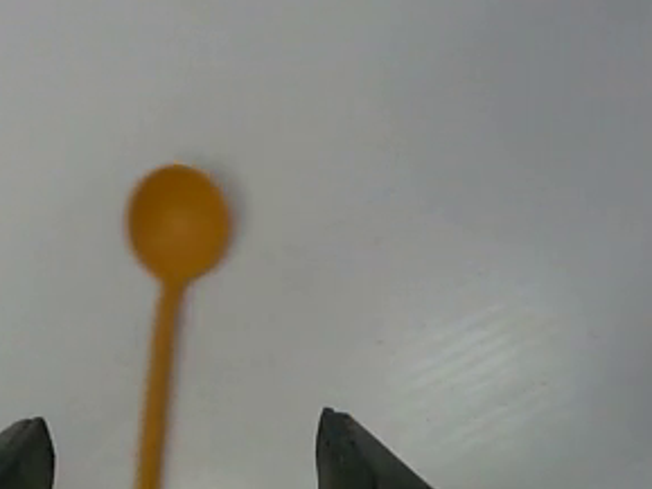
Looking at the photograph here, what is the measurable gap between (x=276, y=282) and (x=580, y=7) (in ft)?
0.495

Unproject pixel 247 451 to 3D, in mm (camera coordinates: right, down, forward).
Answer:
(-30, 78, 328)

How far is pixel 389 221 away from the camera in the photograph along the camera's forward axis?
340 millimetres

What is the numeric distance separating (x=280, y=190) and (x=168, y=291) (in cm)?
5.9

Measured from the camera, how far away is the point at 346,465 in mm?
118

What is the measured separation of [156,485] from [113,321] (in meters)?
0.067

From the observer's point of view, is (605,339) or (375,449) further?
(605,339)

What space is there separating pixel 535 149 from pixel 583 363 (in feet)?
0.260

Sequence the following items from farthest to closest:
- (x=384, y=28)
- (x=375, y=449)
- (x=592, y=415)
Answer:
(x=384, y=28)
(x=592, y=415)
(x=375, y=449)

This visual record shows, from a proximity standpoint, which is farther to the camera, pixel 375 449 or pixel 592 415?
pixel 592 415

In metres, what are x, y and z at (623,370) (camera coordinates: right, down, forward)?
(0.101, 0.044, 0.317)

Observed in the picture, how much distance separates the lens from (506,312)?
0.327m

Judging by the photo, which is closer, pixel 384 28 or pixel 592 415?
pixel 592 415

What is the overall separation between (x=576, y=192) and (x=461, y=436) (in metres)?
0.096

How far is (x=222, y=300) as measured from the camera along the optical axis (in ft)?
1.123

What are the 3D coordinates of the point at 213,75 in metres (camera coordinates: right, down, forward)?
(-0.046, -0.068, 0.364)

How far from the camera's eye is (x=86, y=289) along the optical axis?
35.1 centimetres

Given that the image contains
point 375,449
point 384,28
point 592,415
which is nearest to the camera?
point 375,449

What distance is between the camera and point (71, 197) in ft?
1.185

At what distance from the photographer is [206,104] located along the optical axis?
0.362 m

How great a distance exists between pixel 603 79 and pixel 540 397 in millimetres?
117

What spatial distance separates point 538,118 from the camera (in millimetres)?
341

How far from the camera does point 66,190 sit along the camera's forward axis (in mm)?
362
